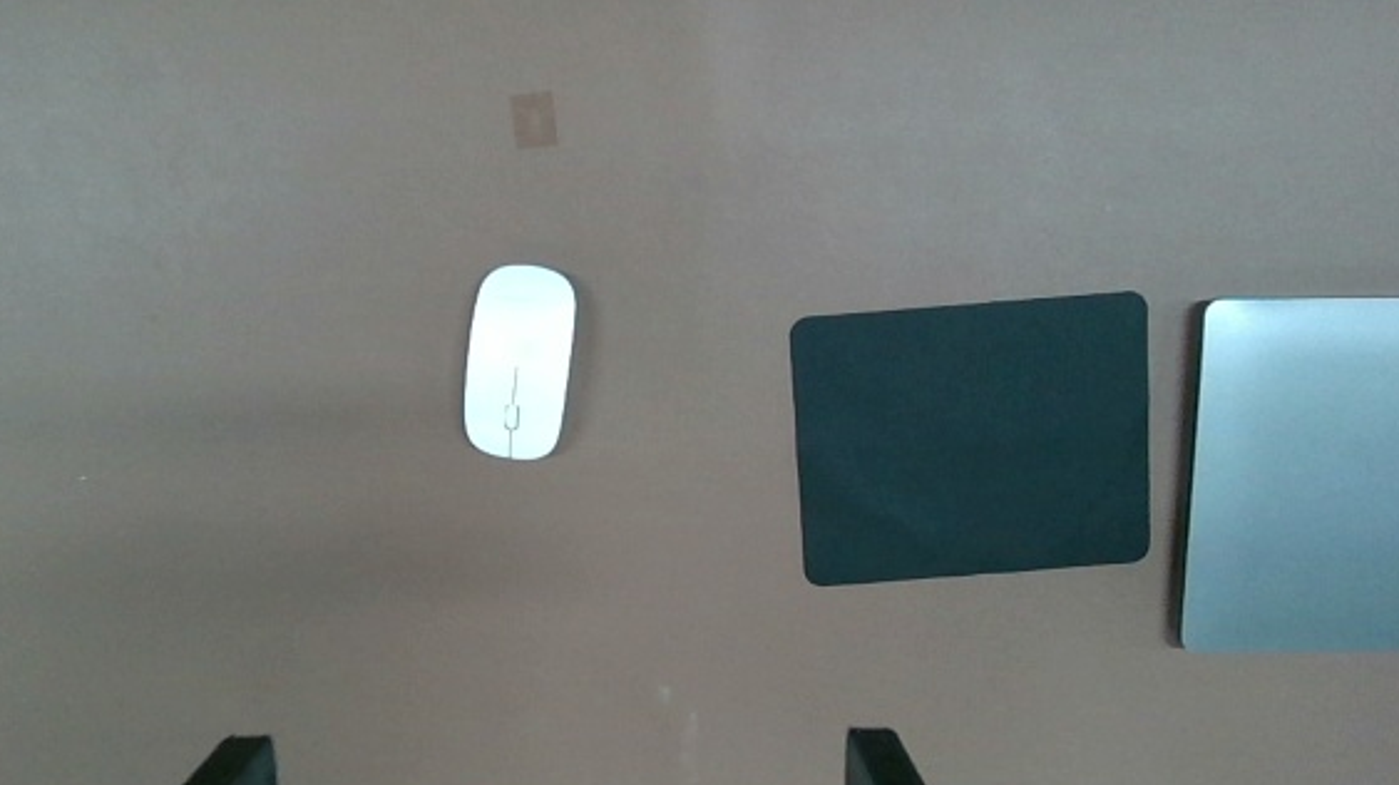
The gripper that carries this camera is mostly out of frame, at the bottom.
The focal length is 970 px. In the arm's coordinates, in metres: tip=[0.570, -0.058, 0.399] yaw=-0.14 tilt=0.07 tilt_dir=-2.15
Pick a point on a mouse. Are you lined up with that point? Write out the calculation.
Mouse: pixel (523, 324)
Going straight down, the gripper lands at: (629, 388)
Offset right in the image: about -0.059 m
Offset up in the image: about 0.040 m
Image right, in the arm's axes = (cos(yaw), sin(yaw)) = (cos(-0.14), sin(-0.14)) = (0.990, -0.140)
Image up, in the arm's axes = (-sin(yaw), cos(yaw)) = (0.140, 0.990)
Move = offset right * image right + offset up * image up = -0.059 * (0.990, -0.140) + 0.040 * (0.140, 0.990) = (-0.053, 0.048) m
New position = tip + move = (0.570, -0.058) + (-0.053, 0.048) = (0.517, -0.010) m
Distance to move = sqrt((-0.053)^2 + 0.048^2) = 0.072 m
Lined up (within 0.02 m)? 0.072 >= 0.02, so no
